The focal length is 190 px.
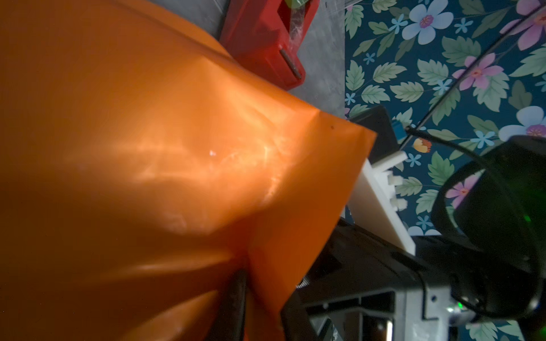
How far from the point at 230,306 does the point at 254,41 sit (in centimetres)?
15.8

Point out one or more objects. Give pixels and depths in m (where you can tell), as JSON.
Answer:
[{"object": "red tape dispenser", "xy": [266, 37], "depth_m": 0.139}, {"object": "paper", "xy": [148, 147]}]

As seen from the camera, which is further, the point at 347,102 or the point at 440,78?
the point at 347,102

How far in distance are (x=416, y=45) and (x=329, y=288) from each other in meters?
0.615

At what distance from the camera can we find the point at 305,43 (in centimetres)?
31.7

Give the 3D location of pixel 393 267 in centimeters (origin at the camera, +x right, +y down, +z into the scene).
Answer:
(6.6, 4.4, 9.5)

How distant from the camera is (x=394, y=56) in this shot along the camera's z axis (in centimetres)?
49.3

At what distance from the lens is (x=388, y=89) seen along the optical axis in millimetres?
508

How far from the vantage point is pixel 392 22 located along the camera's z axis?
0.489m

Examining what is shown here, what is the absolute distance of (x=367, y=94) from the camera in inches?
21.21

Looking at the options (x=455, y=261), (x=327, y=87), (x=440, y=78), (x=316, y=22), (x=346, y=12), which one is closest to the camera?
(x=455, y=261)

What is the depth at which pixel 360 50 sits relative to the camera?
21.21 inches

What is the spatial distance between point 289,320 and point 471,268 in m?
0.141

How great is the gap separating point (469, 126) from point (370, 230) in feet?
1.646

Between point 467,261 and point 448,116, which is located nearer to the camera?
point 467,261

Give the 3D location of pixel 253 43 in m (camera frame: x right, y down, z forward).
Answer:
(-0.007, -0.091, 0.144)

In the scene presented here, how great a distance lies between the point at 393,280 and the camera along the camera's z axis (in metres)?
0.087

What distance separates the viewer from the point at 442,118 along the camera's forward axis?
451 mm
